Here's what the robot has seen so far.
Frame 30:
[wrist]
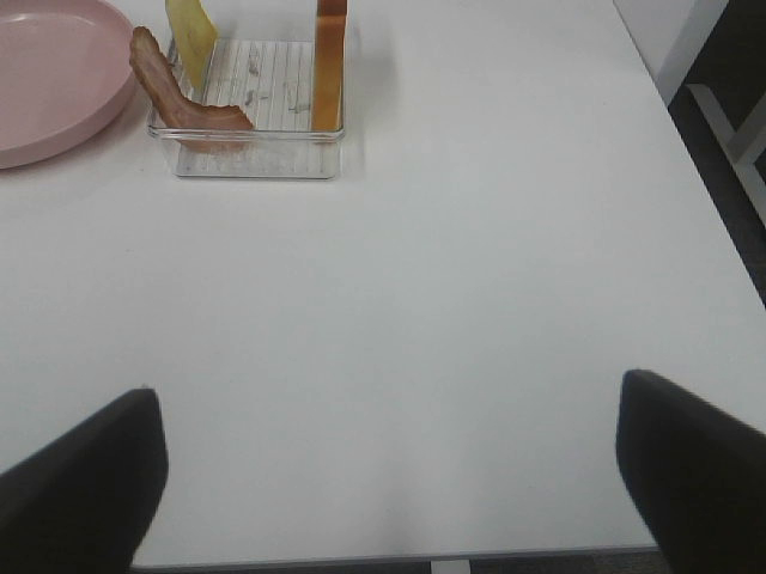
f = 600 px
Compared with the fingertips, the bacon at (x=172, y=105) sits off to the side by 141 mm left.
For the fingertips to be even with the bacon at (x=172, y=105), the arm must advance 338 mm.
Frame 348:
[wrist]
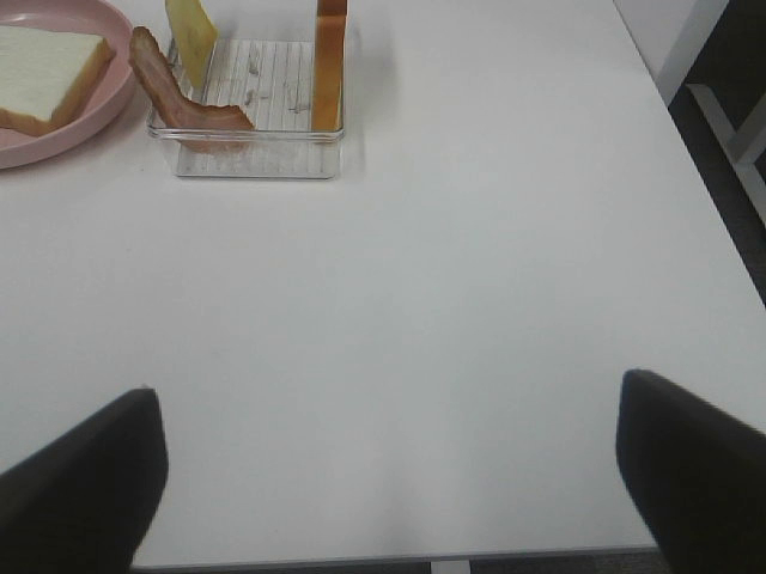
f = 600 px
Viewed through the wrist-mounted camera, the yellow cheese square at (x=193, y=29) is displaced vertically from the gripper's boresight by 77 mm up.
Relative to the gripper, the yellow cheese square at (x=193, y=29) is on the left.
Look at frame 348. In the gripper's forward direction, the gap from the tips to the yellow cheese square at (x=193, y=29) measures 417 mm.
